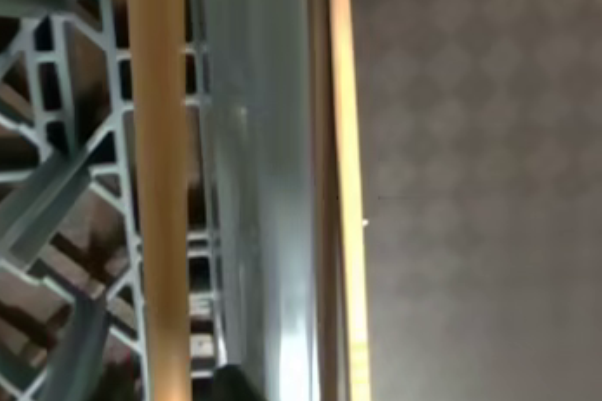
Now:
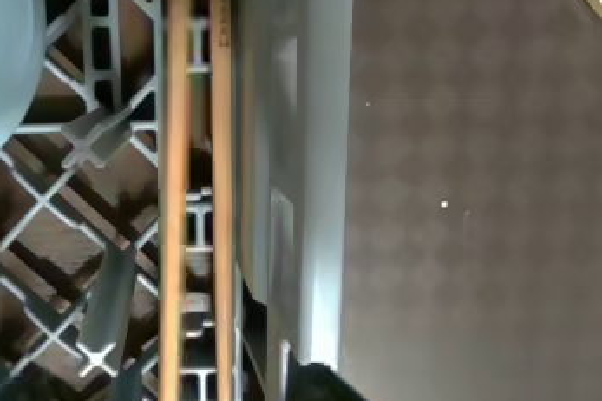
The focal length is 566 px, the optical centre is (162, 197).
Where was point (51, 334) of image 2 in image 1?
[20, 395]
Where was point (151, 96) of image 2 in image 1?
[111, 136]
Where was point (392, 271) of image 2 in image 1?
[394, 304]
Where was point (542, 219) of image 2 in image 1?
[561, 241]
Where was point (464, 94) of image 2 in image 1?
[470, 109]
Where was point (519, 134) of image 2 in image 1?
[535, 150]
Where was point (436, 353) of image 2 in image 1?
[444, 386]
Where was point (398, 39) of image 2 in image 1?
[392, 50]
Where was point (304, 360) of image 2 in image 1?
out of view
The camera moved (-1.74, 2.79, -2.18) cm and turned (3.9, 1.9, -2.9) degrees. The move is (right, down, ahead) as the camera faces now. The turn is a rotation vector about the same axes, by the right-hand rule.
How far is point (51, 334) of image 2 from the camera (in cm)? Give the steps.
In image 1: (20, 395)
Lens distortion: small
With the camera's turn undone = (20, 395) rotated by (-3.9, -1.9, 2.9) degrees = (-15, 433)
Disparity in y = 433 - 334 = 99 px
Pixels from centre = 433 - 197 = 236 px
Depth = (focal length * move down - pixels from centre * move ahead) / disparity = (566 * 2.79 - 236 * (-2.18)) / 99 = (1579.14 - (-514.48)) / 99 = 2093.62 / 99 = 21.1 cm
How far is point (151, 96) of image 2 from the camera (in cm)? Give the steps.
In image 1: (111, 136)
Lens distortion: small
With the camera's turn undone = (111, 136) rotated by (-3.9, -1.9, 2.9) degrees = (95, 172)
Disparity in y = 172 - 96 = 76 px
Pixels from centre = 172 - 197 = -25 px
Depth = (focal length * move down - pixels from centre * move ahead) / disparity = (566 * 2.79 - (-25) * (-2.18)) / 76 = (1579.14 - 54.5) / 76 = 1524.64 / 76 = 20.1 cm
